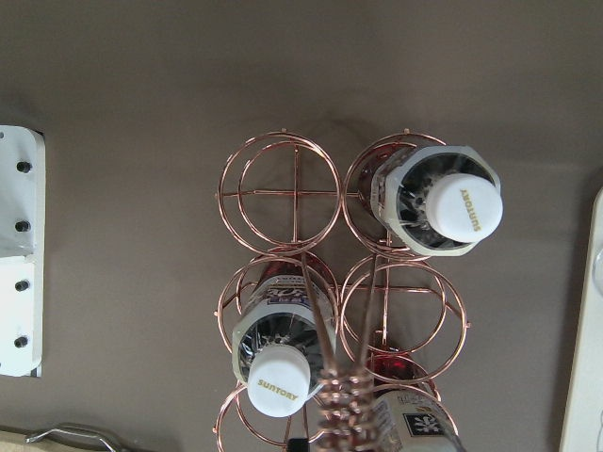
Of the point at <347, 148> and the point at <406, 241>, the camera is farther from the point at <347, 148>.
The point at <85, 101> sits 43.1 centimetres from the camera.
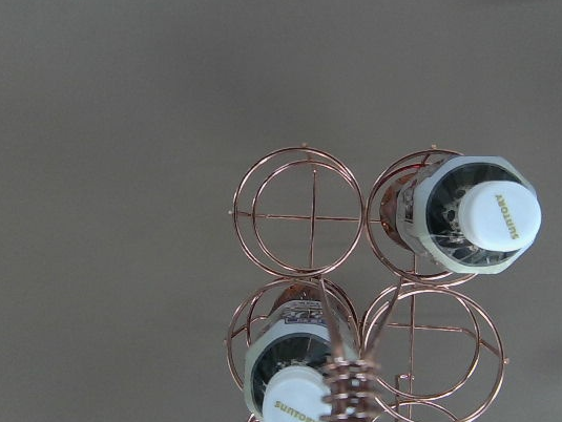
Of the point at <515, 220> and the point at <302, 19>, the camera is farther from the point at <302, 19>.
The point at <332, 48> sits 52.0 centimetres from the camera.
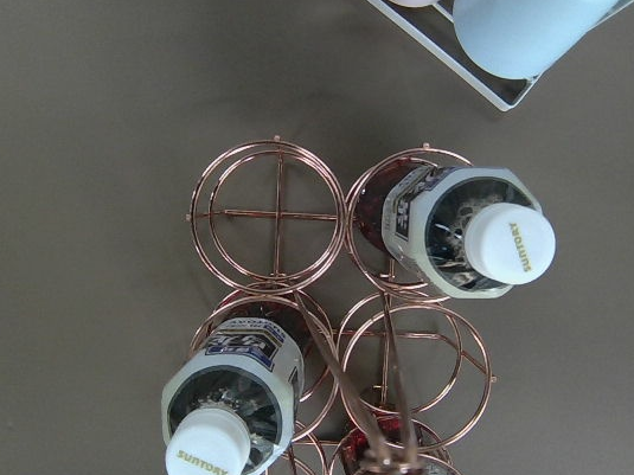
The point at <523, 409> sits 43.2 centimetres from the camera.
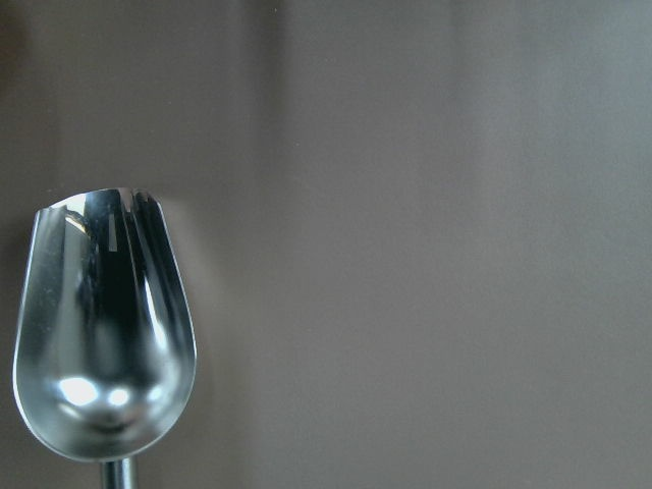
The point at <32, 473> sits 28.1 centimetres from the camera.
